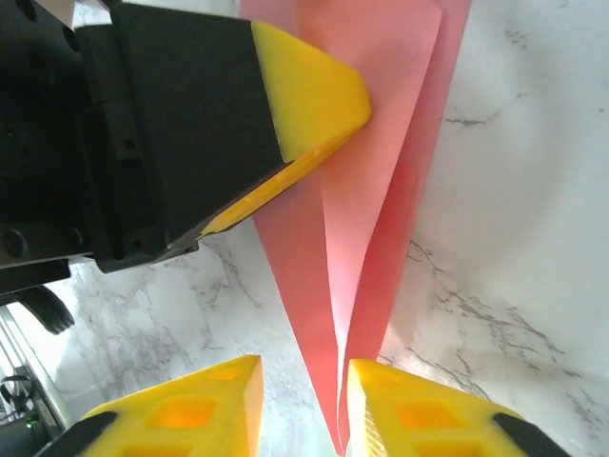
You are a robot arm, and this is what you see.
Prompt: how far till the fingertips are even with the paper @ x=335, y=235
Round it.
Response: 0.05 metres

